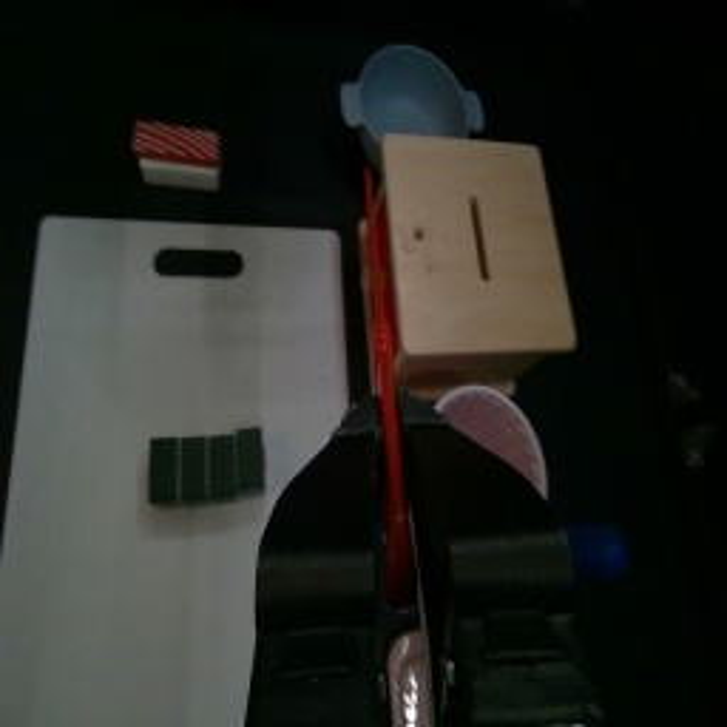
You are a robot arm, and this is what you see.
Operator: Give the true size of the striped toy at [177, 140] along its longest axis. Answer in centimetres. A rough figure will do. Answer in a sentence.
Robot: Judging from the image, the striped toy at [177, 140] is about 7cm long.
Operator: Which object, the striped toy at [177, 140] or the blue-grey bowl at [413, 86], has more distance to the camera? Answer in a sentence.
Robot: Looking at the striped toy at [177, 140] and the blue-grey bowl at [413, 86], the one further back is the blue-grey bowl.
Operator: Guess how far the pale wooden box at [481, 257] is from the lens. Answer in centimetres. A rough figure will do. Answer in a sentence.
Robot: Relative to the camera, the pale wooden box at [481, 257] sits at a depth of 37cm.
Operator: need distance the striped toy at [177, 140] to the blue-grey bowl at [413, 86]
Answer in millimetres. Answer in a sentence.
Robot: A string stretched from the striped toy at [177, 140] to the blue-grey bowl at [413, 86] would measure 251mm.
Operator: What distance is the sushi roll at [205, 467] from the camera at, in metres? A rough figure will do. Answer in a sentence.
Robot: The distance from the camera to the sushi roll at [205, 467] is 0.36m.
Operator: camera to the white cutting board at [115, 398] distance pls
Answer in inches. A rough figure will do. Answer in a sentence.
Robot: From where the picture was taken, the white cutting board at [115, 398] is about 15in away.
